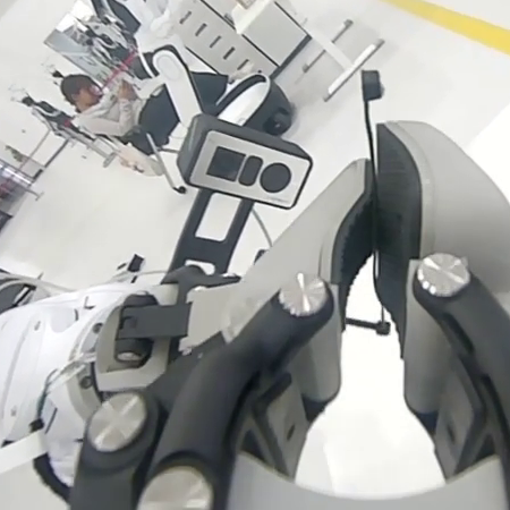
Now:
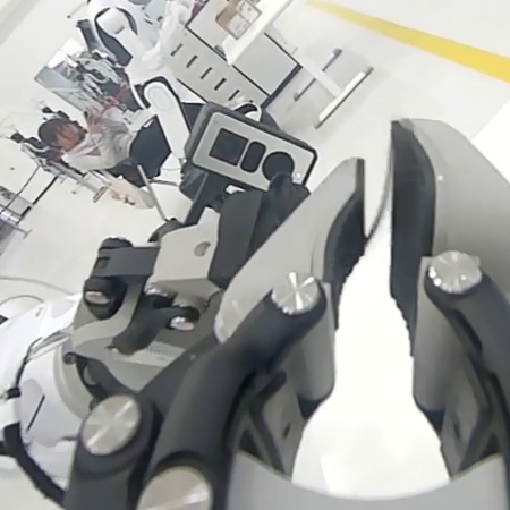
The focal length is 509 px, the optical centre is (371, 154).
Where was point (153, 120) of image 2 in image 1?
[162, 89]
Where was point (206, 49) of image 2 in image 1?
[215, 17]
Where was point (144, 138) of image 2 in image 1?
[153, 107]
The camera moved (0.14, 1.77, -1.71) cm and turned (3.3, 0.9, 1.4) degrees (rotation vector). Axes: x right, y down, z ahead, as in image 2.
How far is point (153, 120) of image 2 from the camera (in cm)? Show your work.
In image 1: (162, 89)
Lens distortion: small
With the camera's turn undone = (162, 89) rotated by (-3.3, -0.9, -1.4) degrees = (153, 123)
Shift in y = 123 - 120 = 3 px, too small to triangulate
Depth ≈ 329.0 cm
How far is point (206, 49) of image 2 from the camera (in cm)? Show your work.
In image 1: (215, 17)
Lens distortion: small
With the camera's turn undone = (215, 17) rotated by (-3.3, -0.9, -1.4) degrees = (205, 51)
Shift in y = 51 - 49 = 2 px, too small to triangulate
Depth ≈ 366.3 cm
